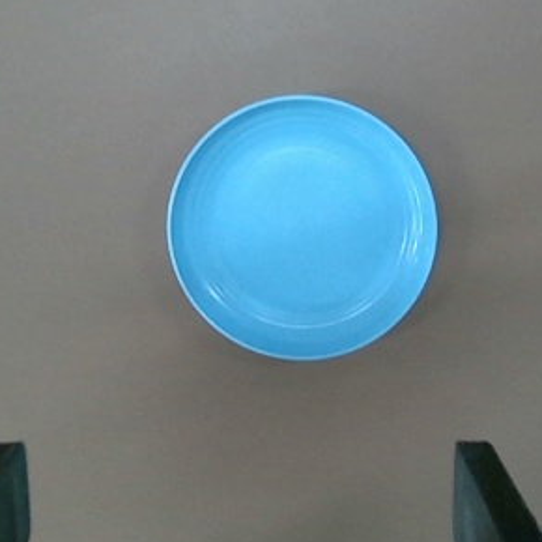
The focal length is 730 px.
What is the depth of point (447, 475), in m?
0.578
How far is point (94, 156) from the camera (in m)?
0.553
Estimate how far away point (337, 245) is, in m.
0.550
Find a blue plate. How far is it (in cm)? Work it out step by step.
Position in the image: (301, 221)
Edges: (208, 133), (397, 322)
Size in pixels = √((397 − 208)² + (322 − 133)²) = 267 px
Physical size ≈ 19.8 cm
Distance from the camera = focal length × physical size / size in pixels = 730 × 19.8 / 267 = 54.1 cm
